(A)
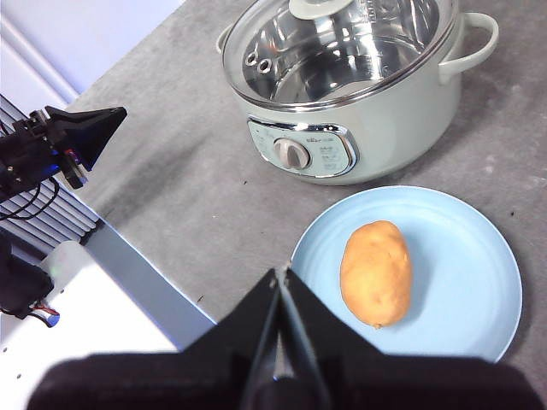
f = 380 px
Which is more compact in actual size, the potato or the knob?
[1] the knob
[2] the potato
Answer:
[1]
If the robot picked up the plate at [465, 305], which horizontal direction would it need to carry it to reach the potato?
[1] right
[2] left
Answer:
[2]
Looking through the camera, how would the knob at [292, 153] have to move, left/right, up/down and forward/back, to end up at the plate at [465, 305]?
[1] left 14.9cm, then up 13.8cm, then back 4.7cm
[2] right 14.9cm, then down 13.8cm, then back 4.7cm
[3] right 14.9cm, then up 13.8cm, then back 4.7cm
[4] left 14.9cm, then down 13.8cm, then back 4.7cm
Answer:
[2]
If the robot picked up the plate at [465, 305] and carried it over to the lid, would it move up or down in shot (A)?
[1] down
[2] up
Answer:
[2]
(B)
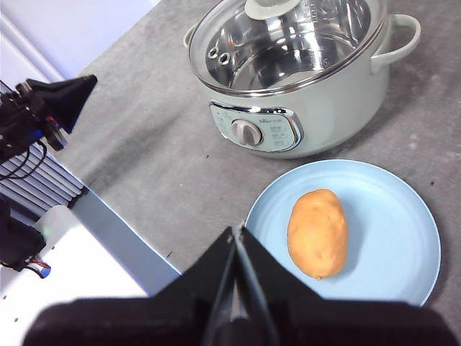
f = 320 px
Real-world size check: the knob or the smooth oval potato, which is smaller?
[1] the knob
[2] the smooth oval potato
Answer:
[1]
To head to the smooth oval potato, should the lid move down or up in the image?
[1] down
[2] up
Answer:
[1]
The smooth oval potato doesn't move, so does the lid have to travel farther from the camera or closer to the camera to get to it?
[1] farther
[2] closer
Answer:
[2]
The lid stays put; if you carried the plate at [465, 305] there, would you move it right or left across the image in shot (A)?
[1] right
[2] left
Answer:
[2]
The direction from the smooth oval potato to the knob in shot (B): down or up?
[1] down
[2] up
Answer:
[2]
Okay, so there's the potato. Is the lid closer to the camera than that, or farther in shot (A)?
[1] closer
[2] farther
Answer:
[2]
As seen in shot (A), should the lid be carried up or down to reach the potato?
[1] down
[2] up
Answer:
[1]
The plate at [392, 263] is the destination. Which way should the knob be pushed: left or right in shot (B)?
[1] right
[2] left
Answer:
[1]
